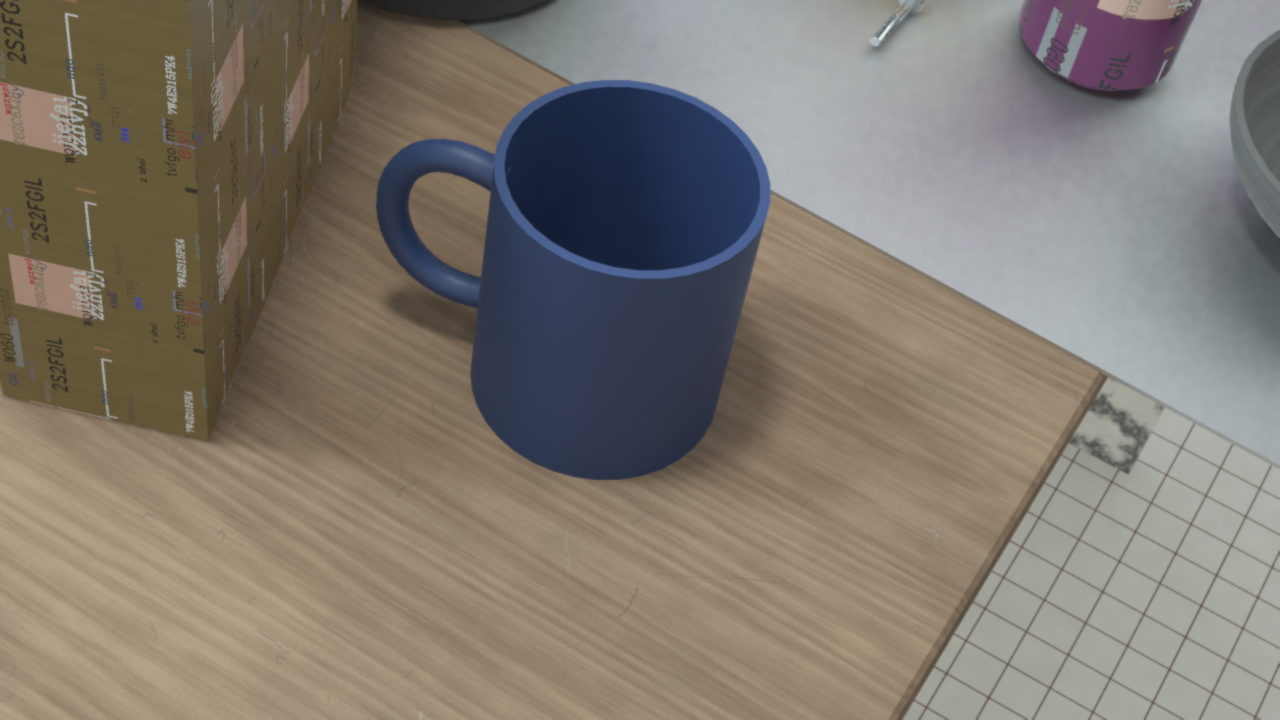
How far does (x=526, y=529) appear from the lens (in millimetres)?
598

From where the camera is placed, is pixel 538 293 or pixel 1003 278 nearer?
pixel 538 293

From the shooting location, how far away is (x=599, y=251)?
0.646 metres

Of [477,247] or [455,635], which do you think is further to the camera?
[477,247]

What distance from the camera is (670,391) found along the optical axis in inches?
23.12

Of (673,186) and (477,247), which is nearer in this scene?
(673,186)

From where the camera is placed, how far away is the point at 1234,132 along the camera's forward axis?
69.9 cm

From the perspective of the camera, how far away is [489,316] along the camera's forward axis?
1.939 ft

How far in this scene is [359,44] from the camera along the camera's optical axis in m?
0.724

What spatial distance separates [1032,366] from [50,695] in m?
0.327

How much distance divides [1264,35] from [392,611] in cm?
43.6

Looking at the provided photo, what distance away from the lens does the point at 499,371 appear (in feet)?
1.963

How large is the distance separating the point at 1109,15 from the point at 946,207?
0.314 ft

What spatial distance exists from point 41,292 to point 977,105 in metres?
0.352

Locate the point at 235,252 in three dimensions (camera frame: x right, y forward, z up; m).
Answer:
(-0.117, 0.581, 0.031)

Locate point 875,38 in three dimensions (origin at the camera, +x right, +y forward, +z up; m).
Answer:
(0.088, 0.752, 0.120)

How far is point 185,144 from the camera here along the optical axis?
0.509 m

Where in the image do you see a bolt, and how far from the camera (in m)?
(896,19), 0.761 m
